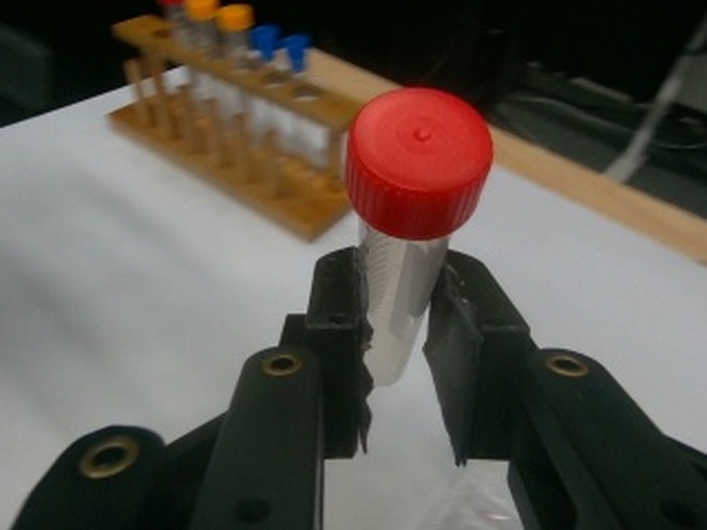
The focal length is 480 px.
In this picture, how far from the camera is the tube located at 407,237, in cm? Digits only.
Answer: 6.3
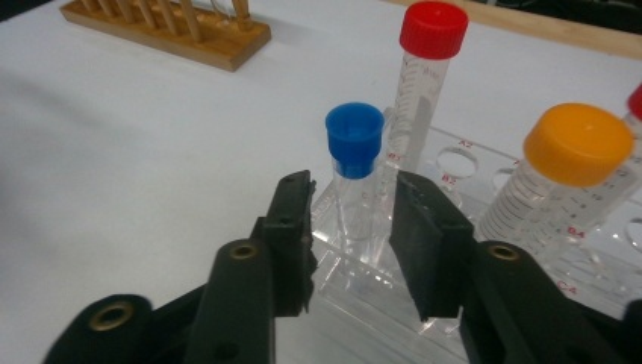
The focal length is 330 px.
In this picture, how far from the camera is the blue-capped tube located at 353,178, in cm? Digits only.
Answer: 10.3
